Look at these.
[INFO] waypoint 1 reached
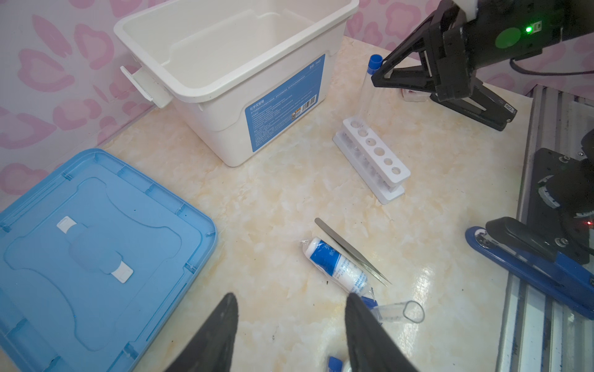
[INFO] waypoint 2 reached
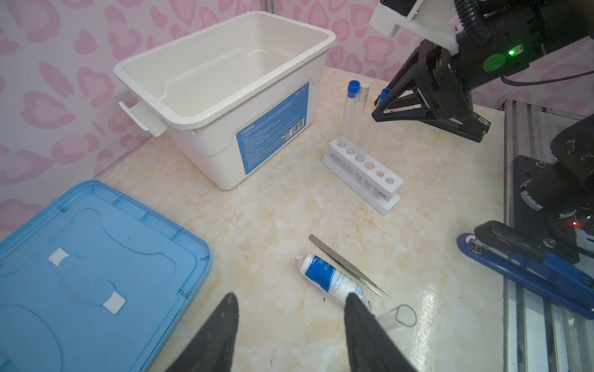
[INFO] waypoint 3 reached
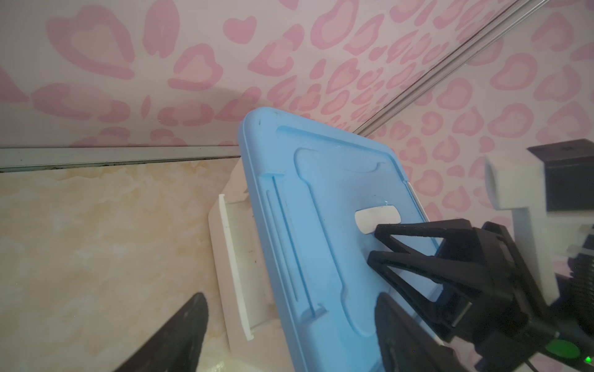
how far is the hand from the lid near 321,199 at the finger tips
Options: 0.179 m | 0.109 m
0.109 m

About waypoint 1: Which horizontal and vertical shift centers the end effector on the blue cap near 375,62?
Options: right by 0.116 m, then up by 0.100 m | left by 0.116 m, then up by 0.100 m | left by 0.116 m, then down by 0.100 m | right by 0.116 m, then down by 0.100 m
right by 0.116 m, then up by 0.100 m

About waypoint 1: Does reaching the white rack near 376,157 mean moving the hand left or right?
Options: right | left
right

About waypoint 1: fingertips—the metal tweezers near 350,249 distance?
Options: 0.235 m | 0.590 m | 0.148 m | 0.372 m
0.235 m

